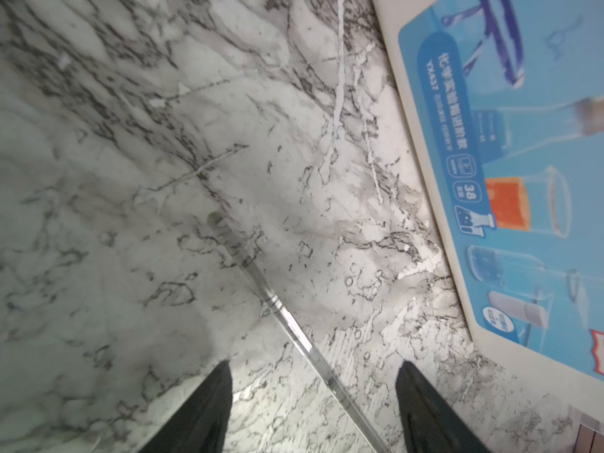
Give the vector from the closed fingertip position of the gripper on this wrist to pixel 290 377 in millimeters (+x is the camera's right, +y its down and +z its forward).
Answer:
(-9, 16, 30)

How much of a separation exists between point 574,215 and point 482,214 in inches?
1.40

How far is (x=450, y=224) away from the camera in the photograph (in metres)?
0.15

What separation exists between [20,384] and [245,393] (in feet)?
0.24

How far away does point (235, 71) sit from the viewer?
0.337 feet

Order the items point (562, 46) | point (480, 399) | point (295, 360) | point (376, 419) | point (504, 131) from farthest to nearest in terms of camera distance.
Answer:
point (480, 399)
point (376, 419)
point (295, 360)
point (504, 131)
point (562, 46)

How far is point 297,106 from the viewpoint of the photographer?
0.381 feet

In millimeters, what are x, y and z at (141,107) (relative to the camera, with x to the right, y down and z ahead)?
(-54, -38, 89)

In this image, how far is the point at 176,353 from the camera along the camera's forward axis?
3.88 inches

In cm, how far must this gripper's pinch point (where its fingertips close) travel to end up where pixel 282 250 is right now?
5.0

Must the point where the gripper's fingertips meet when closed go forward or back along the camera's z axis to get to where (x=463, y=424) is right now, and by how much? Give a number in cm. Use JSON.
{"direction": "back", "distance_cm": 3.2}

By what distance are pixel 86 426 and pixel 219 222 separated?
77 mm

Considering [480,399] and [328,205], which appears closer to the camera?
[328,205]

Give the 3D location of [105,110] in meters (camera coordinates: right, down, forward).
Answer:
(-0.063, -0.035, 0.085)

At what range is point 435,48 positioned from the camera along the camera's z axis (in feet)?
0.36

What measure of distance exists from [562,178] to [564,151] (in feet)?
0.03

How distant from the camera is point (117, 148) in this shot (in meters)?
0.09

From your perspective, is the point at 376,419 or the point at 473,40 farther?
the point at 376,419

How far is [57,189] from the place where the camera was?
8.1 centimetres

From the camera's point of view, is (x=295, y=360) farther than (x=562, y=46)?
Yes

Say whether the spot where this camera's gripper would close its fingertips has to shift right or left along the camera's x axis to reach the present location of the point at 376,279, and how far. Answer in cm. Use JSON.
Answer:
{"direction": "right", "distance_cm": 4.1}

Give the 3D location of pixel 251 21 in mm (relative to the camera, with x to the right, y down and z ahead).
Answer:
(-20, -77, 105)

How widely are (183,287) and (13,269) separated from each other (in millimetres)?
45

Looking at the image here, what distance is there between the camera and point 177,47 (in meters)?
0.09

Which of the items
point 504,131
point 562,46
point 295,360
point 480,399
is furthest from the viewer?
point 480,399

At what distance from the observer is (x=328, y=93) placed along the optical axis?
0.405ft

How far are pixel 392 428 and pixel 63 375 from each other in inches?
6.92
